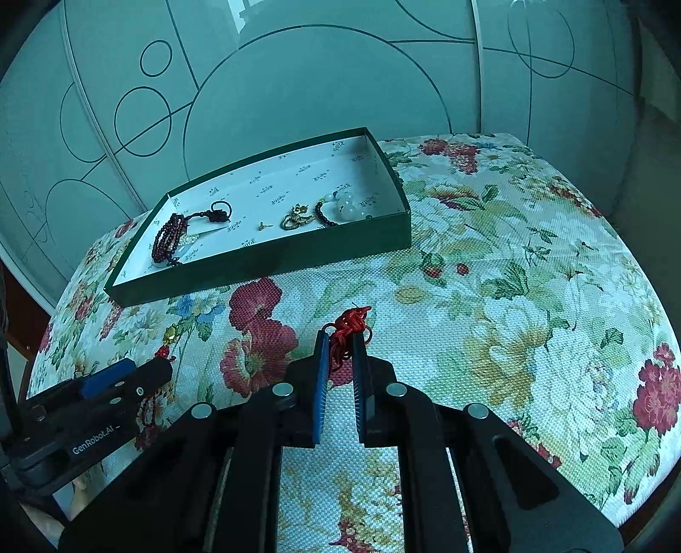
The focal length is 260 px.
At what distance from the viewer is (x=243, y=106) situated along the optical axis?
1.124 feet

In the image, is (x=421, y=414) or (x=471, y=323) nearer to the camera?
(x=421, y=414)

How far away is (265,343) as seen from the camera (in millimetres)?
170

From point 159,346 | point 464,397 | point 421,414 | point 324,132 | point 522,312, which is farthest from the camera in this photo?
point 324,132

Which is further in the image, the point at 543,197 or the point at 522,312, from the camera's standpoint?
the point at 543,197

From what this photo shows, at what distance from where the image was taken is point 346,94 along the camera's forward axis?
13.44 inches

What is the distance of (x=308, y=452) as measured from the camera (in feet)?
0.385

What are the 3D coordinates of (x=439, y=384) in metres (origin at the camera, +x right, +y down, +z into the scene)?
(0.054, 0.061, 0.129)

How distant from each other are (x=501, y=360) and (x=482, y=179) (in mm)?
207

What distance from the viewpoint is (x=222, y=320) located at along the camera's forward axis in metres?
0.191

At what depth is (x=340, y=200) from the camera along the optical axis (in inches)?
9.63

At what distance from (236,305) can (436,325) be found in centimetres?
15.1

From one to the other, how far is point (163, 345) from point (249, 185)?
9.78 inches

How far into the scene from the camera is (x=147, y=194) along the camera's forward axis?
44.2 cm

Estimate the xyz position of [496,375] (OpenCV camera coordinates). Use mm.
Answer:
(89, 58, 123)

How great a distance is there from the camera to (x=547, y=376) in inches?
4.39

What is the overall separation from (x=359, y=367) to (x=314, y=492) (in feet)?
0.269

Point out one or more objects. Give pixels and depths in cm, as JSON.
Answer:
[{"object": "floral cushion", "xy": [511, 298], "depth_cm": 15.3}]
